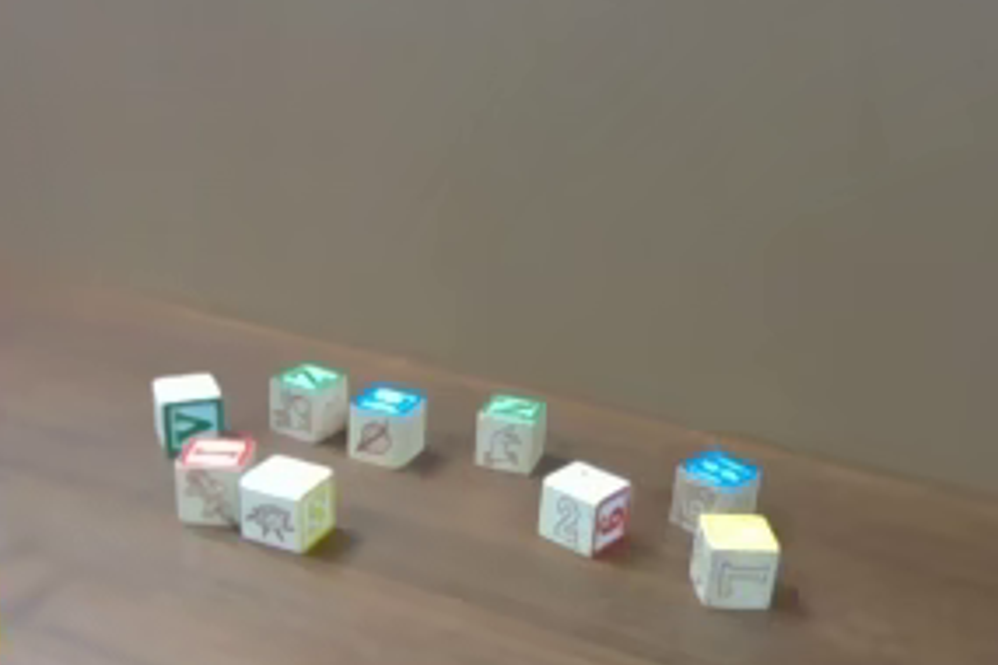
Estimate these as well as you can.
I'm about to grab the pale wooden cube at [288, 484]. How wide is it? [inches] about 1.5 in
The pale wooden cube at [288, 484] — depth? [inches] about 19.4 in
